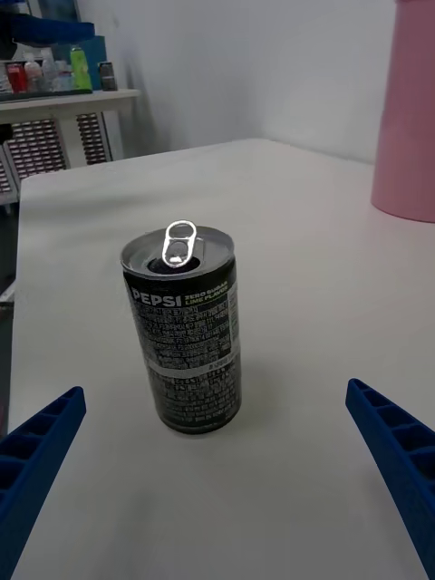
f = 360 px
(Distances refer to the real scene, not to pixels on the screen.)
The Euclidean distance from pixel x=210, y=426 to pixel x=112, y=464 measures 5 cm.
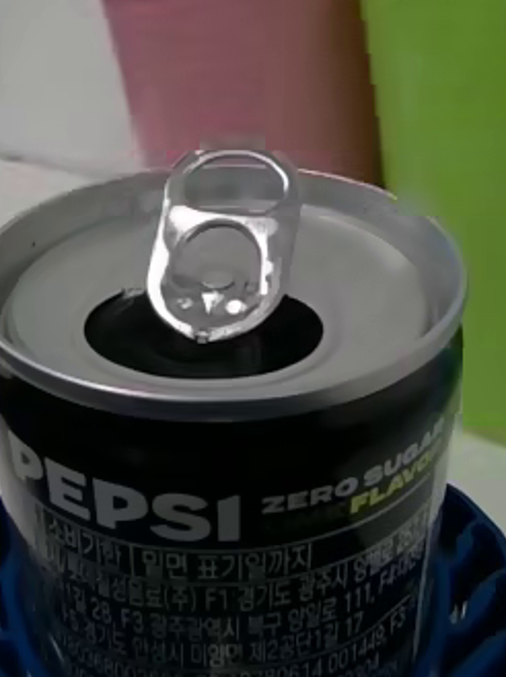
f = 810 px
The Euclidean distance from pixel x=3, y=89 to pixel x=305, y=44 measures 58 cm.
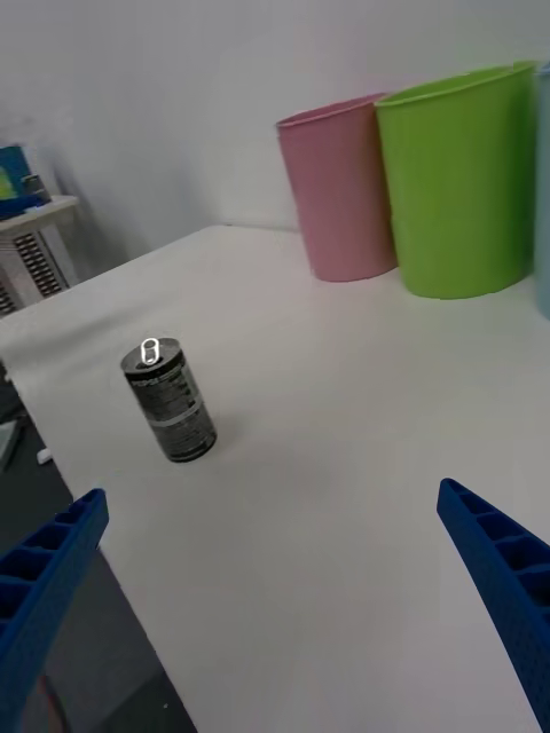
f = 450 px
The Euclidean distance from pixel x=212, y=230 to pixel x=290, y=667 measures 106 cm.
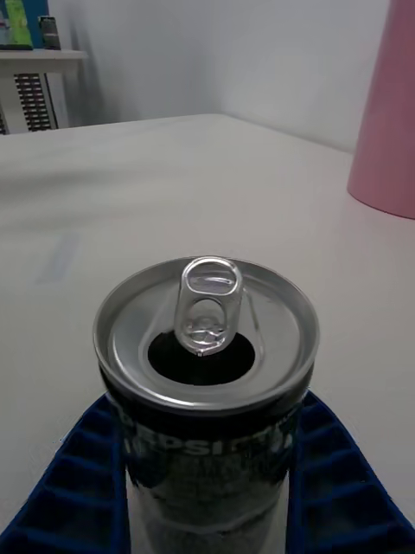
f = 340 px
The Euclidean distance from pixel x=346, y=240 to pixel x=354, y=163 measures 14 cm.
